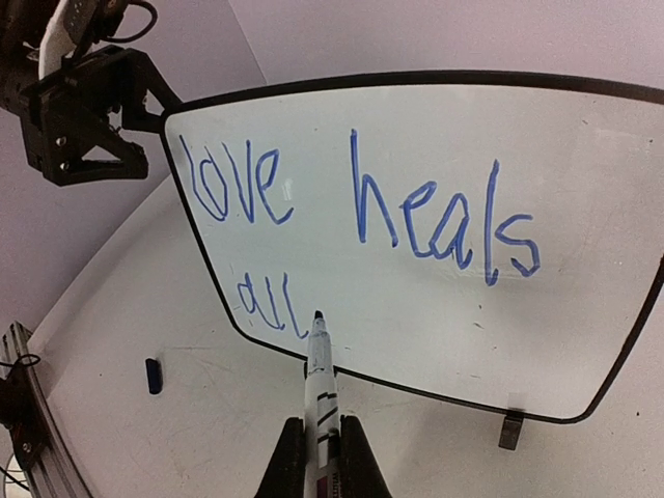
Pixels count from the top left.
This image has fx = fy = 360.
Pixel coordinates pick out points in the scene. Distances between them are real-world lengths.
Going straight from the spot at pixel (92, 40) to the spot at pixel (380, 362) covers thirty centimetres.
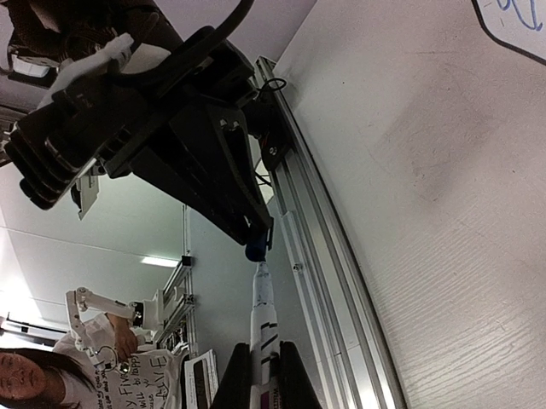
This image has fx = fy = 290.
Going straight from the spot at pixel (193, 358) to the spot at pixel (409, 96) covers seventy-two centimetres.
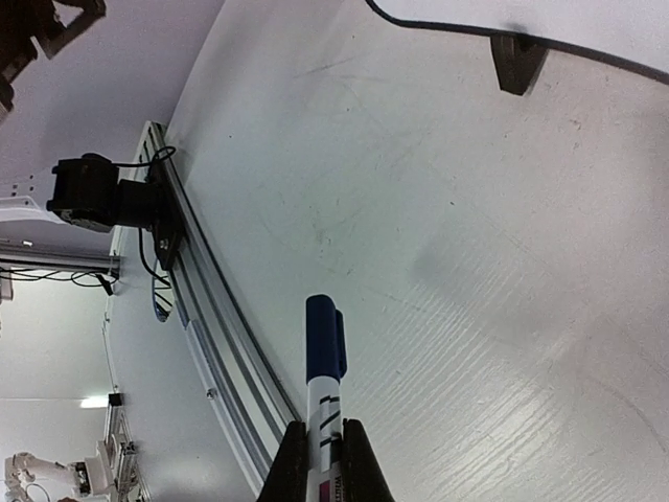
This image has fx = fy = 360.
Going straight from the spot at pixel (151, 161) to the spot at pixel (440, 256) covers fifty centimetres.
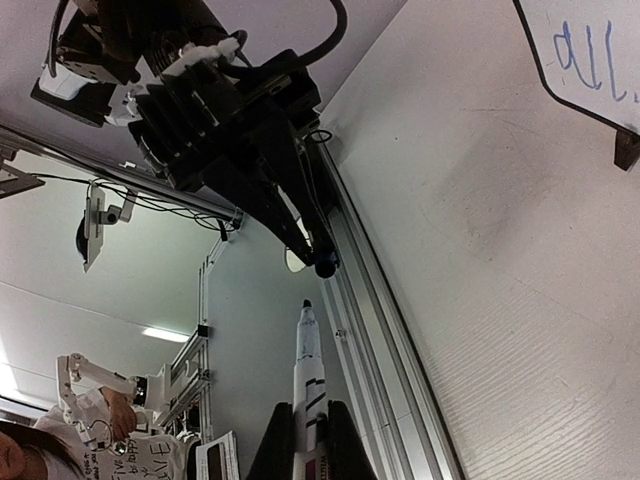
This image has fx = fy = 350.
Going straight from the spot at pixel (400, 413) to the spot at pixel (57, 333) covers two hundred ten centimetres.
